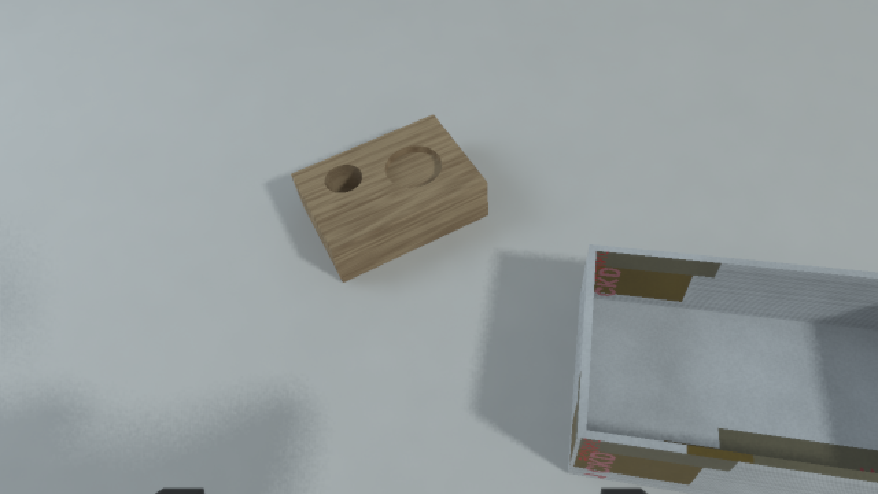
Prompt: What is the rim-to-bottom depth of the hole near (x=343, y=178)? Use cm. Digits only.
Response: 1.3

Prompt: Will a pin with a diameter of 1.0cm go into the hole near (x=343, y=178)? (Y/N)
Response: Y

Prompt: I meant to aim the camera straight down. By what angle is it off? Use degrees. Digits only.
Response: 37

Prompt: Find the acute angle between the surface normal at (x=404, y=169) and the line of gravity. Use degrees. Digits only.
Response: 0

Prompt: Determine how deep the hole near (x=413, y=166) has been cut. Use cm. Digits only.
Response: 0.3

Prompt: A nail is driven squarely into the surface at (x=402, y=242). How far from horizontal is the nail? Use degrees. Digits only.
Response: 0

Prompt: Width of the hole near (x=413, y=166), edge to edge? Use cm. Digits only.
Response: 2.2

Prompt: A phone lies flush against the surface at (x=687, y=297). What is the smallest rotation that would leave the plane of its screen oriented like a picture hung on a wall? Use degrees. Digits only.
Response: 0

